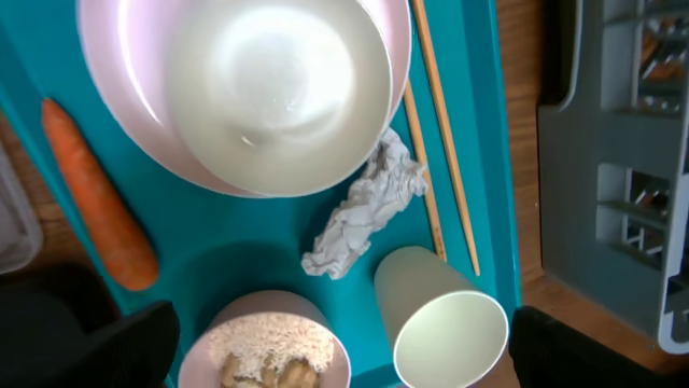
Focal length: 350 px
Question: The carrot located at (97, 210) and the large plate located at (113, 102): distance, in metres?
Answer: Around 0.067 metres.

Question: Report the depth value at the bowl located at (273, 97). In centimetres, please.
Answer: Around 22.7 centimetres.

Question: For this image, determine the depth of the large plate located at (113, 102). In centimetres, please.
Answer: Around 19.9 centimetres.

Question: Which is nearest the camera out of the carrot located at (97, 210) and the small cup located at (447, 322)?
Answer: The carrot.

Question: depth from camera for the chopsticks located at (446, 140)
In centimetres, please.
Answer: Around 25.8 centimetres.

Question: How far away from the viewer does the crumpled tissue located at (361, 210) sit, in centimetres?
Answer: Around 22.3 centimetres.

